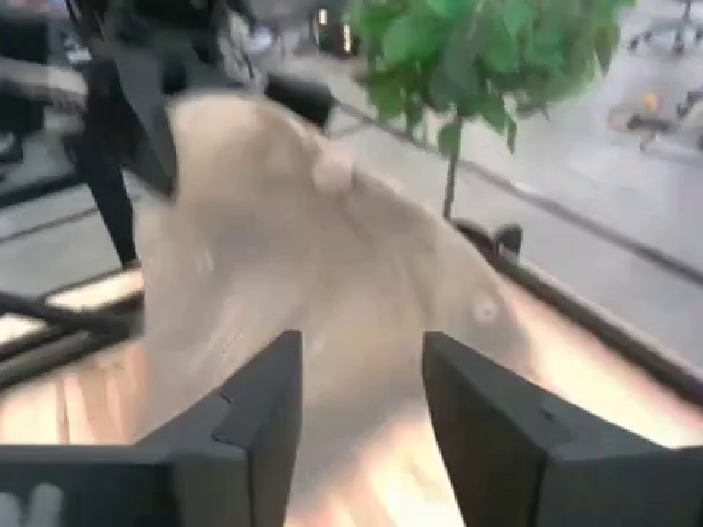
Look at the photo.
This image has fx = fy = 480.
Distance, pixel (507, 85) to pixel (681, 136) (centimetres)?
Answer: Approx. 331.2 cm.
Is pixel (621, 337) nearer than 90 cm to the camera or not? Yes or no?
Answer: Yes.
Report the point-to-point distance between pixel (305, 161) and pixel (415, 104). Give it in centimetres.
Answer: Approx. 25.2 cm.
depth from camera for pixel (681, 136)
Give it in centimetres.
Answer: Approx. 302.0 cm.
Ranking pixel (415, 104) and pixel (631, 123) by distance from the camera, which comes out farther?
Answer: Pixel (631, 123).
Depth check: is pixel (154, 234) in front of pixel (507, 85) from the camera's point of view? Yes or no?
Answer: Yes.
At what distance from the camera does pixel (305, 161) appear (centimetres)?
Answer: Approx. 17.6 cm.
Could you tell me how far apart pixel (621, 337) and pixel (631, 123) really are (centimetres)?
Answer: Approx. 323.5 cm.
